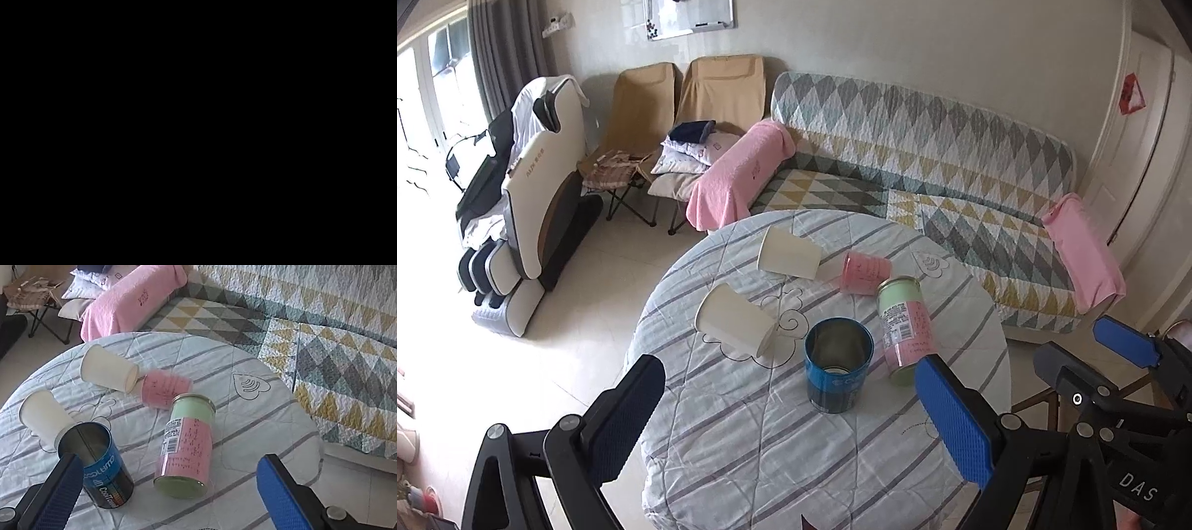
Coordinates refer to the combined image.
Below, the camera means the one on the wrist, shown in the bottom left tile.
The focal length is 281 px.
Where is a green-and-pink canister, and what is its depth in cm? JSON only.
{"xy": [188, 451], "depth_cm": 33.2}
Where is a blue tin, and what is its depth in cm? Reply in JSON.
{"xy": [100, 465], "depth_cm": 28.4}
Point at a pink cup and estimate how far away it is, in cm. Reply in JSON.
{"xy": [165, 388], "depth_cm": 42.3}
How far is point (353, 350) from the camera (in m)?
1.046
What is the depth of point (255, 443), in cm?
39.8
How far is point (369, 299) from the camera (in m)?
1.017
